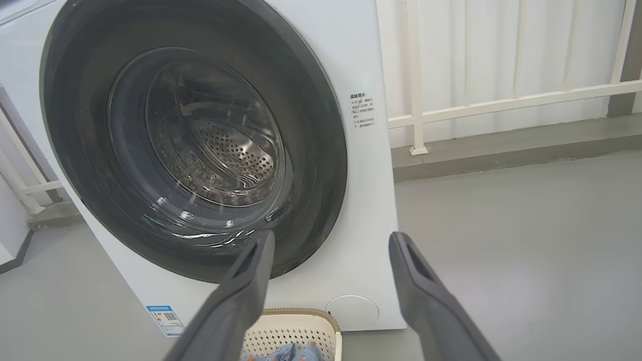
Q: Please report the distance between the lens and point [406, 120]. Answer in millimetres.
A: about 1242 mm
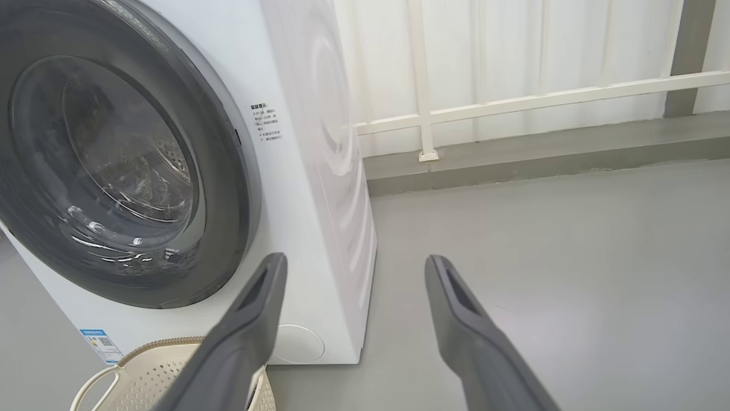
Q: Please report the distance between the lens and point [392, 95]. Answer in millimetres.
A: about 1261 mm
